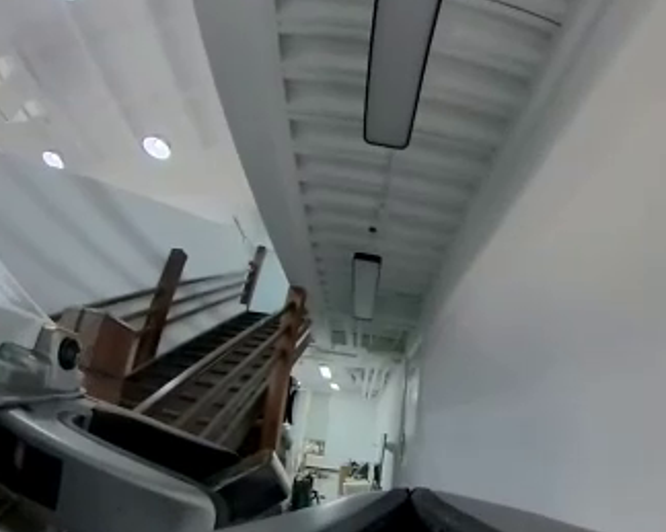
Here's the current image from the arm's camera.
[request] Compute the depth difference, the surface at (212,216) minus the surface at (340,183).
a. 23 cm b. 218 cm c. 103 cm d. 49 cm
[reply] b
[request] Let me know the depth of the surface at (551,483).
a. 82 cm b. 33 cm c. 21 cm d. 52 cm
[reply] d
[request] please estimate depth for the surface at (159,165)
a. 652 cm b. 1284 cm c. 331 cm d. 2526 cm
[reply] c
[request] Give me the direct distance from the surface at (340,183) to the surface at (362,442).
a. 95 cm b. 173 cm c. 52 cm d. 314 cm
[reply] d
